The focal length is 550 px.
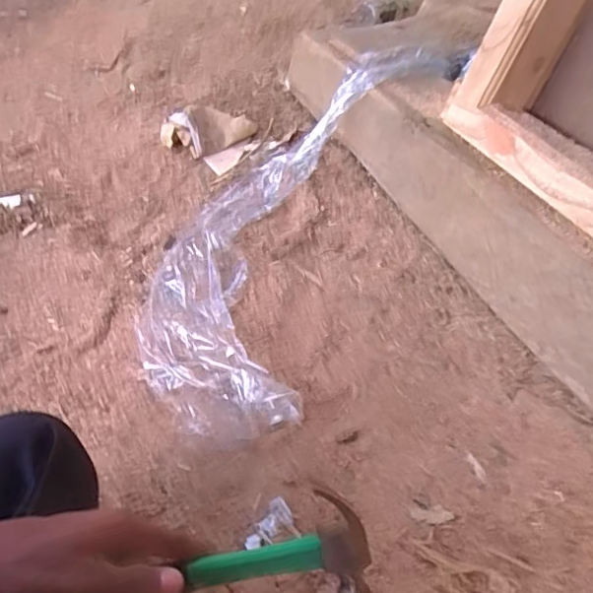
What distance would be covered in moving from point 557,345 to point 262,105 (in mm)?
731

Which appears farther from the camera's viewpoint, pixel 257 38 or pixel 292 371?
pixel 257 38

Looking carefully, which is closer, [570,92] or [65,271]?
[570,92]

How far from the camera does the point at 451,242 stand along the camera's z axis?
78.2 centimetres

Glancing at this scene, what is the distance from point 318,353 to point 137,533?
418 millimetres

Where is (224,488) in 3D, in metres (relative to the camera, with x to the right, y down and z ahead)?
(-0.083, 0.219, 0.631)

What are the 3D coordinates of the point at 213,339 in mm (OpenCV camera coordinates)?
(-112, 57, 741)

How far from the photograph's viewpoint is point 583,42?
71.0cm

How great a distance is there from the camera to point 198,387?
711mm

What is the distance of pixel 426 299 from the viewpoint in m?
0.791

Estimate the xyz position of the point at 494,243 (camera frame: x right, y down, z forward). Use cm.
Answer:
(25.6, -6.8, 71.8)

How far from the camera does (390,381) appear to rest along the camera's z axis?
0.716m

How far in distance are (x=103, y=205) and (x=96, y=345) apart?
29.2cm

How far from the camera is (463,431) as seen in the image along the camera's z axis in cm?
66.6

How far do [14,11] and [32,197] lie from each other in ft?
2.720

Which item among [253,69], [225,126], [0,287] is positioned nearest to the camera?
[0,287]

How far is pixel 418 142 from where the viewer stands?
0.817 m

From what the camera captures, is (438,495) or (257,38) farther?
(257,38)

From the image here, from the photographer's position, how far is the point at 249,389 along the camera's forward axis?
0.694 m

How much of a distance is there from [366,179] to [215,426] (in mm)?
513

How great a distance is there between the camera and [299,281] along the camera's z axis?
2.710 ft

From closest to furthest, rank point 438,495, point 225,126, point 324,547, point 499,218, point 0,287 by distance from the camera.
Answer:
point 324,547
point 438,495
point 499,218
point 0,287
point 225,126

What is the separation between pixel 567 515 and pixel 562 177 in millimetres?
374
